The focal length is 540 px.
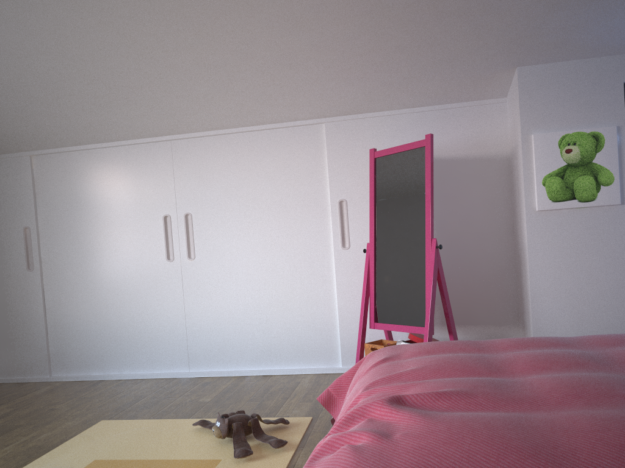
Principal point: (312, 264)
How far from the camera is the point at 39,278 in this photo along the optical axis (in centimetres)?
412

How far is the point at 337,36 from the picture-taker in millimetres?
2779

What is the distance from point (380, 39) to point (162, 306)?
94.0 inches

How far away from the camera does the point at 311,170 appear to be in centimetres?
375

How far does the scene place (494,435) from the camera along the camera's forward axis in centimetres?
116

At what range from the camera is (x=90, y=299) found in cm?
408

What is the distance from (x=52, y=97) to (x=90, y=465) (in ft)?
7.25

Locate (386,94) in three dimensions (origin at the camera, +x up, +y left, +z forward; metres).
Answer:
(1.06, -0.46, 3.39)

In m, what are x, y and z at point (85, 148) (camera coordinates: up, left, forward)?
(0.85, 1.68, 4.00)

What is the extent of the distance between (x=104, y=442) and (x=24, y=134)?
234 centimetres

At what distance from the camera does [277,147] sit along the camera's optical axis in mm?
3781

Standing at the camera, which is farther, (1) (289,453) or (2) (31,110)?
(2) (31,110)

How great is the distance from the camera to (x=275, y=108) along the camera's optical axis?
11.6 feet

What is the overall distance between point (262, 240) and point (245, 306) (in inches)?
19.4

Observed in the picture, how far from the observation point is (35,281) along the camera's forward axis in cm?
413

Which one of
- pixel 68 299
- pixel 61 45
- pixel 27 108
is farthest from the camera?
pixel 68 299

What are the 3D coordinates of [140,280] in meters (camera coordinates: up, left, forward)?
(-0.12, 1.28, 4.01)

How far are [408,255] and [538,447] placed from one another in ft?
6.97

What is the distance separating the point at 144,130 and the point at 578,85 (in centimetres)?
278

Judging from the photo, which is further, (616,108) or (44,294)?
(44,294)

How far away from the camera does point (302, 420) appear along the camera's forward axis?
2770mm

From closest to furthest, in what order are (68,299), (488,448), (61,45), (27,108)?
(488,448) → (61,45) → (27,108) → (68,299)
